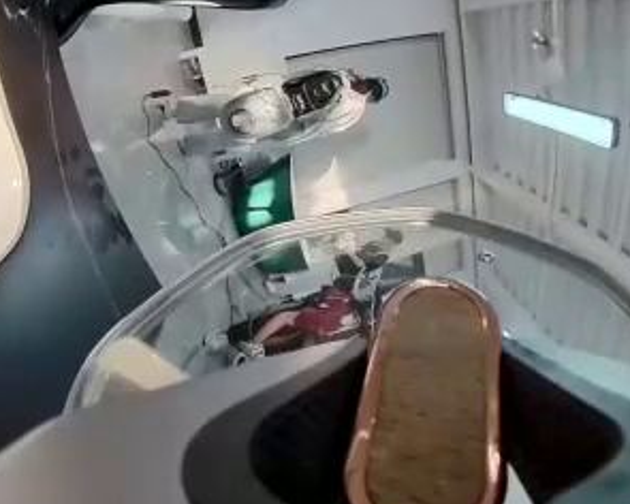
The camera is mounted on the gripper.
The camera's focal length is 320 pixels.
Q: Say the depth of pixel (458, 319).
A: 4.0 in
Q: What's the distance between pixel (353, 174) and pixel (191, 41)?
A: 81.7 in
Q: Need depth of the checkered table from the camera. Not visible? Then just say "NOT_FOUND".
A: NOT_FOUND
